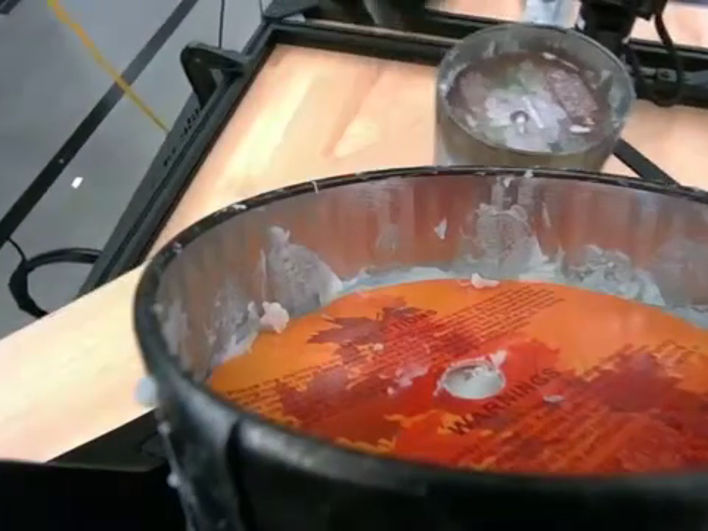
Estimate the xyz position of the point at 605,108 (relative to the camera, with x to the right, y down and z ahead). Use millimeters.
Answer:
(95, -59, 170)

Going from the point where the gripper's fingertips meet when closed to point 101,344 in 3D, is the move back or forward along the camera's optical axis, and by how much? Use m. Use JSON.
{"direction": "forward", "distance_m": 0.135}

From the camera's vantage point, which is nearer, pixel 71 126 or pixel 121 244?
pixel 121 244

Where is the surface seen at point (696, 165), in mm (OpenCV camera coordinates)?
(335, -98, 431)

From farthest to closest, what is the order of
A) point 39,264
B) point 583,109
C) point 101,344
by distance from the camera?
point 39,264
point 101,344
point 583,109

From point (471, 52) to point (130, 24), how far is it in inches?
93.93

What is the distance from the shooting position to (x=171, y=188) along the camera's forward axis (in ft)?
1.54

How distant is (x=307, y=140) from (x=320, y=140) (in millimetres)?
14

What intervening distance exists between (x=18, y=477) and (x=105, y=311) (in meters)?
0.23

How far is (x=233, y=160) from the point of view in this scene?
0.50 meters

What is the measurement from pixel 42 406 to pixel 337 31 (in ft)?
1.60

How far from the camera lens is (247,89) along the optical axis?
1.780 ft

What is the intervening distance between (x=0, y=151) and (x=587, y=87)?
2.15 metres

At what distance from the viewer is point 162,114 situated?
1840mm

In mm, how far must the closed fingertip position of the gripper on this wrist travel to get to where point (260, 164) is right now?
416

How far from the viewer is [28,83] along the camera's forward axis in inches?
78.76

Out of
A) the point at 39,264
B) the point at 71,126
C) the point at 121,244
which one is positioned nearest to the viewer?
the point at 121,244

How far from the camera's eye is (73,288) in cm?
141.3

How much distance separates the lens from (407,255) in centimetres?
14.3

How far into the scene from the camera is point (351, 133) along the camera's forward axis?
1.633ft

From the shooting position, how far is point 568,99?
0.568 ft

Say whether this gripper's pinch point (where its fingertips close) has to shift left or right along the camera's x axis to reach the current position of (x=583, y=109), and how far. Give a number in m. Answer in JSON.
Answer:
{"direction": "right", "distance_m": 0.064}

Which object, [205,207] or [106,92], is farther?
[106,92]

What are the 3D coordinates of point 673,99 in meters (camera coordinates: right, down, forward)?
(0.334, -0.174, 0.465)

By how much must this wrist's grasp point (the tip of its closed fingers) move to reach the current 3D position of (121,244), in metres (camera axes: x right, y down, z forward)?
(-0.223, -0.039, 0.330)

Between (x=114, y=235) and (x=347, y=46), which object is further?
(x=347, y=46)

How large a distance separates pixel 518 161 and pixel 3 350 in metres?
0.25
